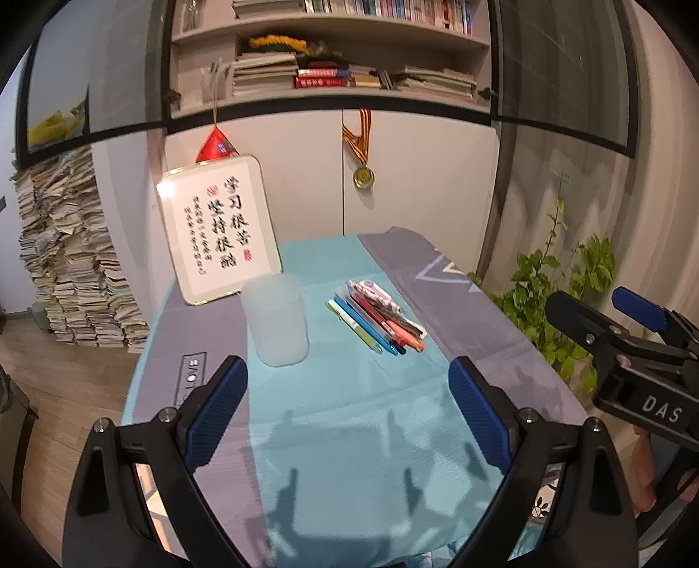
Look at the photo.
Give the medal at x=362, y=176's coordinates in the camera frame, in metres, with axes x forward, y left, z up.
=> (0.706, -0.033, 0.305)
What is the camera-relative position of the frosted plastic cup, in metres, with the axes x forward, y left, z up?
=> (0.294, 0.075, -0.057)
